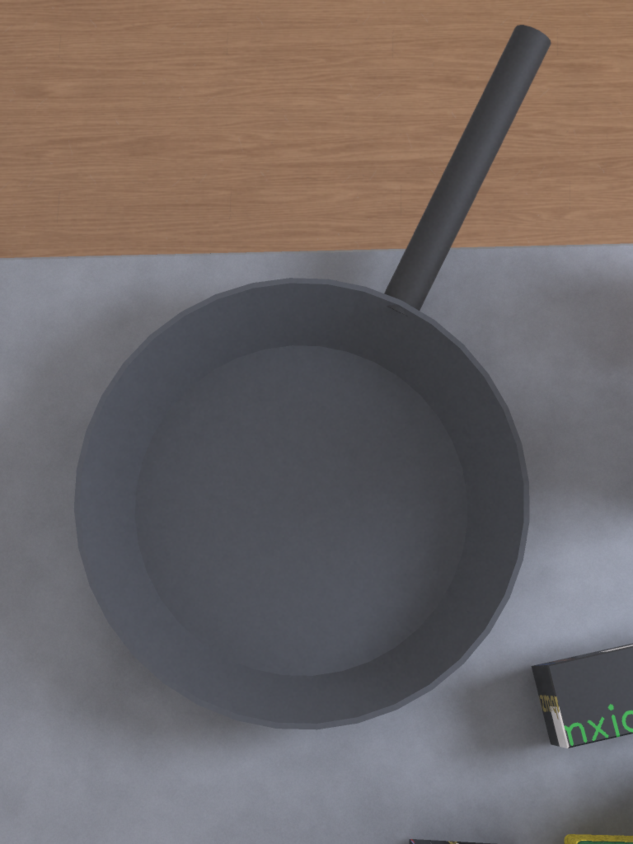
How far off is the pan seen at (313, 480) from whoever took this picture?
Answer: Around 0.697m
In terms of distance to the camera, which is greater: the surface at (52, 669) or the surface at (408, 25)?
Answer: The surface at (408, 25)
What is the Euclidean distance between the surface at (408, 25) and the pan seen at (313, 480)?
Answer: Around 1.268m
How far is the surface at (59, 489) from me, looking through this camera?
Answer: Around 0.696m
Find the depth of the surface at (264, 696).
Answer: Around 0.650m
